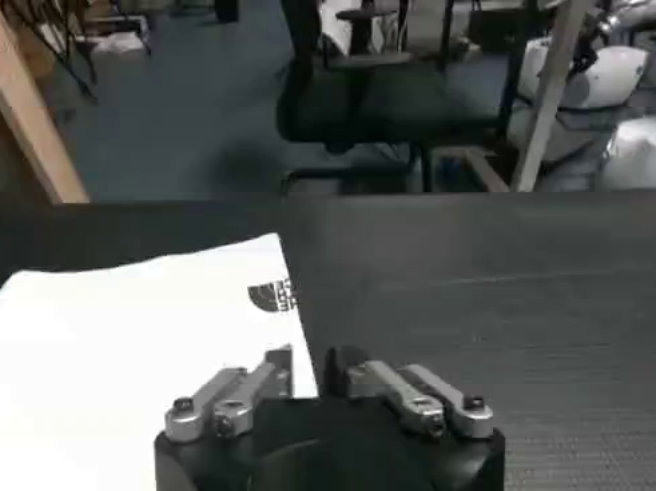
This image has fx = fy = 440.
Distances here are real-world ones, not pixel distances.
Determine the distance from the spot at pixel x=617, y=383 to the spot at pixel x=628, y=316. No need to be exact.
I'd say 5 centimetres.
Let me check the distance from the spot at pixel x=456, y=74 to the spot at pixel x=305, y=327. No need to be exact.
Roughly 300 centimetres in a straight line.
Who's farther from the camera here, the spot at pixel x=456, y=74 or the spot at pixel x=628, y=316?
The spot at pixel x=456, y=74 is the more distant one.
